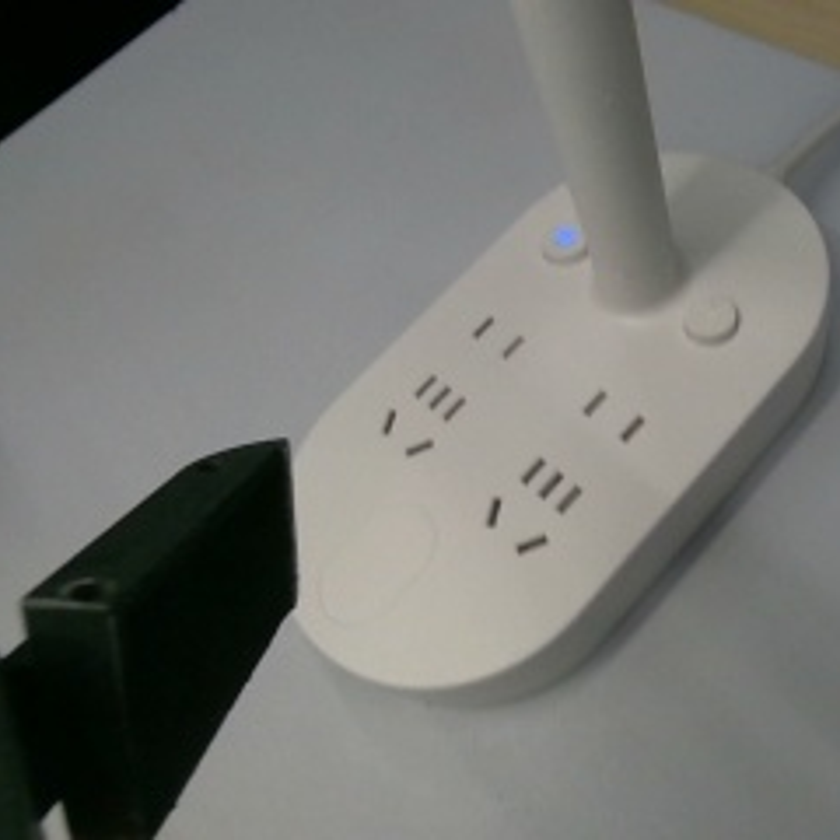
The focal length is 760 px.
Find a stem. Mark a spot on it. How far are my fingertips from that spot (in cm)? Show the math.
Where the fingertips would meet: at (587, 464), depth ≈ 11.2 cm
Stem: at (610, 141), depth ≈ 15.9 cm
Ahead = object depth - fingertip depth = 15.9 - 11.2 = 4.7 cm
Right of the fingertips ≈ 0.9 cm
Down from the fingertips ≈ -6.5 cm
Total distance = √(ahead² + right² + down²) = √(4.7² + 0.9² + (-6.5)²) = 8.1 cm
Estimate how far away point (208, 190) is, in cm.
34.7
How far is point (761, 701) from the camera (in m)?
0.18
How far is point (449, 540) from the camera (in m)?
0.19
